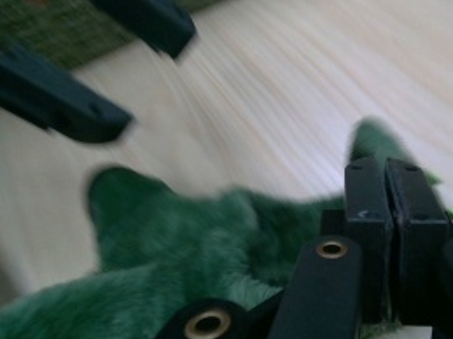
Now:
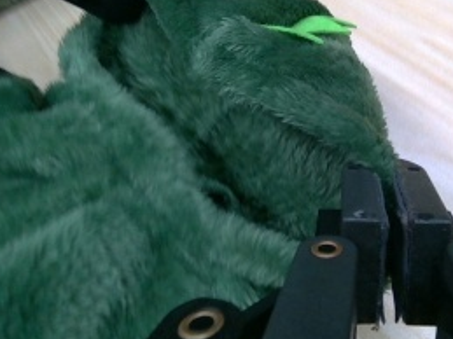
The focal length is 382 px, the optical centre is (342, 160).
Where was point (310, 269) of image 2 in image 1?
on the gripper
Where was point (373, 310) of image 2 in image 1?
on the gripper
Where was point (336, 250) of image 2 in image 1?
on the gripper
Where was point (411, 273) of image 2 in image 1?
on the gripper
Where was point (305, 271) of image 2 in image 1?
on the gripper
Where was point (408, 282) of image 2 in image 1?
on the gripper
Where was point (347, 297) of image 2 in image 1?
on the gripper
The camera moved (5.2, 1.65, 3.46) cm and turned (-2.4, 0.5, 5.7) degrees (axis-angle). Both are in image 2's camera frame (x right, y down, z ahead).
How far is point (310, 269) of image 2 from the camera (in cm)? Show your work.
Same point in image 1: it moves with the camera, so can't triangulate
Depth ≈ 6.2 cm
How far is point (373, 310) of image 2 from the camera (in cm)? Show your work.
Same point in image 1: it moves with the camera, so can't triangulate
Depth ≈ 7.4 cm
